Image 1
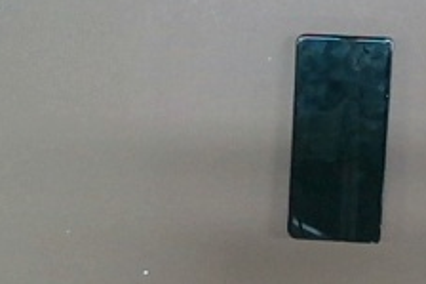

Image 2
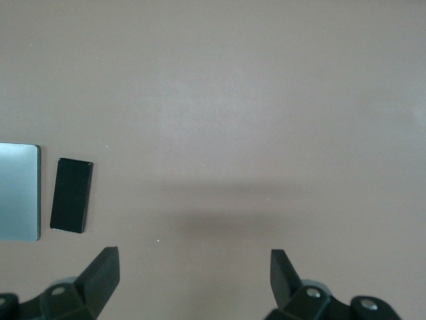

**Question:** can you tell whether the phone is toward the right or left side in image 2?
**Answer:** left

